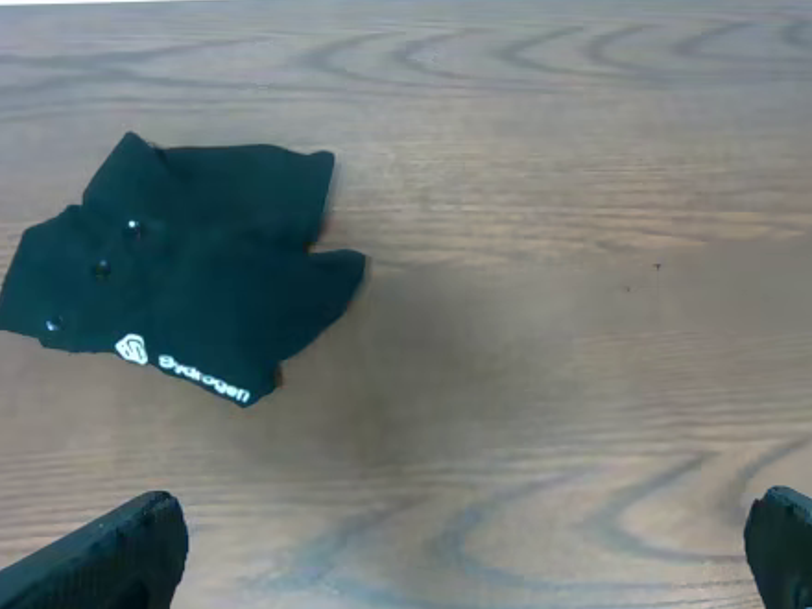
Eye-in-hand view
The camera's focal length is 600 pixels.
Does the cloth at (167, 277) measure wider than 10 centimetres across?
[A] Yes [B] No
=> [A]
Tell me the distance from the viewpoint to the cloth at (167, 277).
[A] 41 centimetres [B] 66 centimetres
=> [A]
